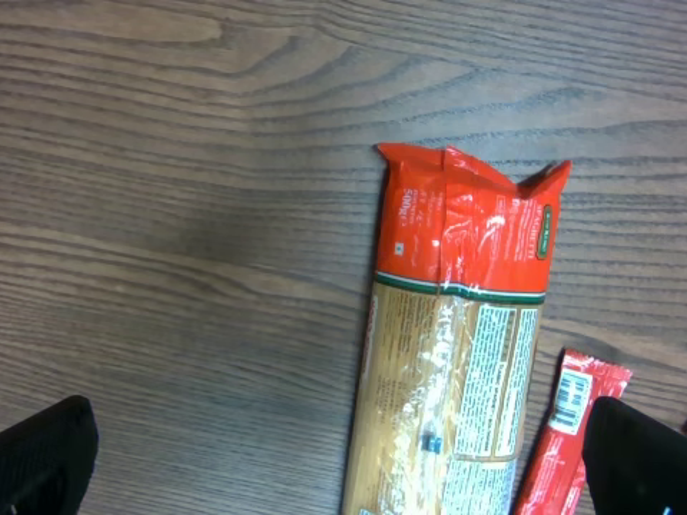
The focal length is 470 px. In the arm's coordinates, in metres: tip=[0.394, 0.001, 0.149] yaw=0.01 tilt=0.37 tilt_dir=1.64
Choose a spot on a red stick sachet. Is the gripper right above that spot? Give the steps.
Red stick sachet: pixel (591, 379)
Where the gripper would land: (339, 296)
Offset right in the image: about 0.133 m
Offset up in the image: about -0.041 m
Image right, in the arm's axes = (cos(yaw), sin(yaw)) = (cos(0.01), sin(0.01)) = (1.000, 0.010)
Image up, in the arm's axes = (-sin(yaw), cos(yaw)) = (-0.010, 1.000)
Move = offset right * image right + offset up * image up = 0.133 * (1.000, 0.010) + (-0.041) * (-0.010, 1.000) = (0.133, -0.040) m
Target = tip + move = (0.394, 0.001) + (0.133, -0.040) = (0.527, -0.039) m
Distance to move = sqrt(0.133^2 + (-0.040)^2) = 0.139 m
Lined up (within 0.02 m)? 0.139 >= 0.02, so no
